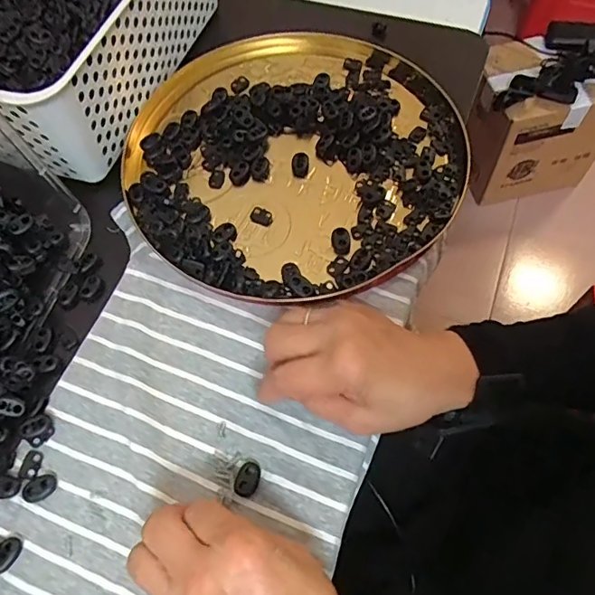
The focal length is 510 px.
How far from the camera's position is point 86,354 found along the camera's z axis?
385 millimetres

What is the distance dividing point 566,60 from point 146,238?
1.068 metres

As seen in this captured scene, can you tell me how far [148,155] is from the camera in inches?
18.28

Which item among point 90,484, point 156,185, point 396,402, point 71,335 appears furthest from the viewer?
point 156,185

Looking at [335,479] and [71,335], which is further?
[71,335]

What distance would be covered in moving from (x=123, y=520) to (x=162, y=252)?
19.5 cm

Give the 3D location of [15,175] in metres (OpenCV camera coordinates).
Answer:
(-0.233, -0.101, 0.425)

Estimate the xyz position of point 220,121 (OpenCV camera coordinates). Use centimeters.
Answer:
(-7.2, -16.3, 47.5)

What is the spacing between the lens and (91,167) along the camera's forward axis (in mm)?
446

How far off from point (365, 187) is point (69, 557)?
347 millimetres

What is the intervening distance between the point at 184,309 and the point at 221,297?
0.100 ft

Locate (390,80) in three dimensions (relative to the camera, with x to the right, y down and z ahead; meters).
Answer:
(0.090, -0.210, 0.498)

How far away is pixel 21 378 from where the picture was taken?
37.3 cm

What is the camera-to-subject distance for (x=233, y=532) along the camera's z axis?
262 millimetres

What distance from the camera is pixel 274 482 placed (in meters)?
0.338

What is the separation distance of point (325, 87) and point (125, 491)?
391 mm

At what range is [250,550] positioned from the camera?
0.256 m

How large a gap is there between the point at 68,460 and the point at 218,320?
0.141m

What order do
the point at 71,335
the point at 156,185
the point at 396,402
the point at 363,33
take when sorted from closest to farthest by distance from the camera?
the point at 396,402
the point at 71,335
the point at 156,185
the point at 363,33

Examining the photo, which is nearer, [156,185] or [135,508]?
[135,508]

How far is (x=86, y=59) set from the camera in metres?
0.386

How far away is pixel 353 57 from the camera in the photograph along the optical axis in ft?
1.687
